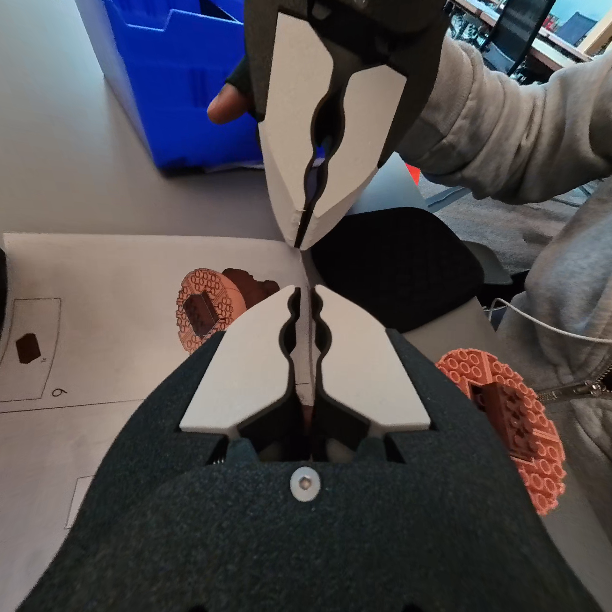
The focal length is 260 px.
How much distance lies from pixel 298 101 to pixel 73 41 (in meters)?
0.400

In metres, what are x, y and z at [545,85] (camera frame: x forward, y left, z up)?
(0.266, -0.247, 0.228)

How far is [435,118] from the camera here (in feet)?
0.744

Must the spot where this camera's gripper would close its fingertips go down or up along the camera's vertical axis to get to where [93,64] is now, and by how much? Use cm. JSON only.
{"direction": "up", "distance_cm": 26.5}

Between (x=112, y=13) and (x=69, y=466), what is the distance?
23.7 centimetres

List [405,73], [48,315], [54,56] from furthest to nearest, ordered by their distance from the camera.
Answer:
[54,56] > [48,315] > [405,73]

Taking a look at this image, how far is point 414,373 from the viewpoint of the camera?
0.255 ft

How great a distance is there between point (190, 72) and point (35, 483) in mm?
251

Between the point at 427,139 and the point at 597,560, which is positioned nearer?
the point at 597,560

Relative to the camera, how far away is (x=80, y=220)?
0.614 feet

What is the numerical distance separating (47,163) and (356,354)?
0.932ft

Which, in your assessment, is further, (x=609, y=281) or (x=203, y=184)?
(x=203, y=184)

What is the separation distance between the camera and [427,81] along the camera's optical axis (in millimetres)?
123

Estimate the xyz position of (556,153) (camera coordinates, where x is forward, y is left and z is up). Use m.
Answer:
(0.264, -0.257, 0.156)

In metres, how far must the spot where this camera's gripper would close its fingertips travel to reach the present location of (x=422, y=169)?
0.238

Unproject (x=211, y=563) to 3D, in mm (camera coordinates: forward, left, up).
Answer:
(41, 15, -41)

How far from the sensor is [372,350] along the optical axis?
0.282 ft

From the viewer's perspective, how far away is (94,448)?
0.125 meters

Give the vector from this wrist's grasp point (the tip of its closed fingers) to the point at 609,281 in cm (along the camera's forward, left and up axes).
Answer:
(2.4, -19.9, 0.7)

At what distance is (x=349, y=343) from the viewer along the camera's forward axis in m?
0.089

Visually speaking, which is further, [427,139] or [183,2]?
[183,2]

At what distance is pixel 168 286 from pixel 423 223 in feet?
0.858

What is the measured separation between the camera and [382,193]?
32.7 centimetres

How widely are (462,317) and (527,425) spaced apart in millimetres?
141

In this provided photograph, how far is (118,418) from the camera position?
0.440 ft

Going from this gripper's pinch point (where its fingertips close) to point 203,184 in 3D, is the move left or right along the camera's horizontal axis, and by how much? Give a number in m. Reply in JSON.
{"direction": "left", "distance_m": 0.097}

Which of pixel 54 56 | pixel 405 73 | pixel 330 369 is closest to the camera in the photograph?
pixel 330 369
